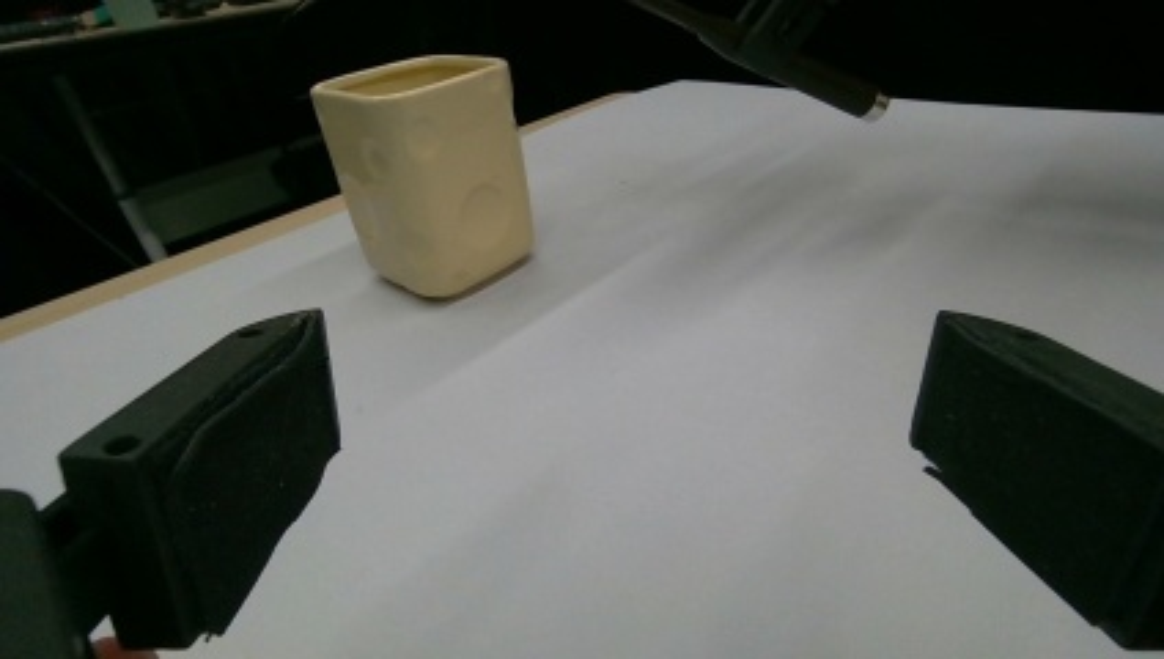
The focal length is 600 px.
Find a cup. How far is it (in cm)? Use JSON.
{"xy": [413, 116], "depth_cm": 26.9}
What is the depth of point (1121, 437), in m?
0.062
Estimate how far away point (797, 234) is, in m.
0.356
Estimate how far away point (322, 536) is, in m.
0.204
